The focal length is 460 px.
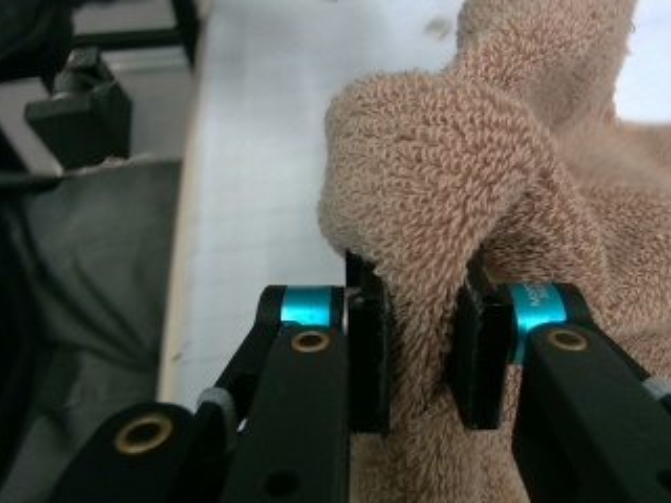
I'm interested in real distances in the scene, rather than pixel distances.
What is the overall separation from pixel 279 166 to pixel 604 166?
17.6 cm

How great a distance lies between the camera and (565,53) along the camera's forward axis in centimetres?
12.6

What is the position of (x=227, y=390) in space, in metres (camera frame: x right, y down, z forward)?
(-0.016, 0.021, 0.071)

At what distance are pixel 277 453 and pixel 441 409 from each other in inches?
2.08

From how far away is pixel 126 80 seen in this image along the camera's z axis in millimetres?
1290

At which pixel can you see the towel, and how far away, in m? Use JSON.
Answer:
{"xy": [422, 210], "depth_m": 0.087}

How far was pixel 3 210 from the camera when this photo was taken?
354 mm

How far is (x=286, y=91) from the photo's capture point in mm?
298

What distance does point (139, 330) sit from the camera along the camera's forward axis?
1.073 feet

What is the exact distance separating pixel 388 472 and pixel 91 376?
0.279 meters

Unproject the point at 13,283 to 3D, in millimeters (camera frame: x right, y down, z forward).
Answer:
(-210, 21, 310)

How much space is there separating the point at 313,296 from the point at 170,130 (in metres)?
1.229

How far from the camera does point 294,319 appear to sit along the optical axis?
8.6 centimetres

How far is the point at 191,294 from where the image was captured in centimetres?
22.7

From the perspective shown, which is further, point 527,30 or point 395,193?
point 527,30

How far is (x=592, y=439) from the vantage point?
4.9 centimetres

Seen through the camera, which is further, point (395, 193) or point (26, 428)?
point (26, 428)

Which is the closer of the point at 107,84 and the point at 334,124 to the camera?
the point at 334,124
